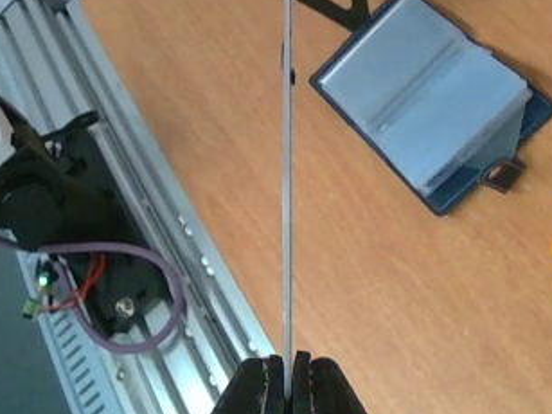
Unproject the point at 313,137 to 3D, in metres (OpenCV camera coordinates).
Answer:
(0.028, -0.053, 0.531)

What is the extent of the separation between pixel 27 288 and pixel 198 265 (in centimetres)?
18.0

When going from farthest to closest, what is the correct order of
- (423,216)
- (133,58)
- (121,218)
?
(133,58) → (121,218) → (423,216)

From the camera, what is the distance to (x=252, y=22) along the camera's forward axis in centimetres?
59.2

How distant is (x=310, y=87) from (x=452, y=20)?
0.118 meters

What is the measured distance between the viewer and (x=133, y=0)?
674 mm

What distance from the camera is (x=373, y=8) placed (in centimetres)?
53.5

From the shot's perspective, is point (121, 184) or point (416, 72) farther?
point (121, 184)

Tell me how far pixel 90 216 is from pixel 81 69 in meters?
0.197

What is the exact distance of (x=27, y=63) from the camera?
72.4 cm

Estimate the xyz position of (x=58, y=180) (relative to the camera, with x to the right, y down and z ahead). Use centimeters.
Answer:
(-15.9, -2.0, 51.8)

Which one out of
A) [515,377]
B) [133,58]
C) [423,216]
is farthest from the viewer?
[133,58]

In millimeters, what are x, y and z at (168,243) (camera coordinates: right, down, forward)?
(-87, 29, 576)

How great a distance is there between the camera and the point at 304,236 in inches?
20.21

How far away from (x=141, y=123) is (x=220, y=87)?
85 mm

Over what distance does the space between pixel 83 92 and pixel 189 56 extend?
12.2 cm

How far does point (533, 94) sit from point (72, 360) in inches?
16.04

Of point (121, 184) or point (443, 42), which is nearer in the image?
point (443, 42)

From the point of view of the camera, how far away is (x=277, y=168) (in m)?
0.540

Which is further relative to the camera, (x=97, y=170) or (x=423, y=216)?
(x=97, y=170)

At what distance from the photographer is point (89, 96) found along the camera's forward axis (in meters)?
0.669

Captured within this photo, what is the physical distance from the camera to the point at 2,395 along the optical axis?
0.615 metres

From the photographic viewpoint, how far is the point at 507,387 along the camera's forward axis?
0.419 m
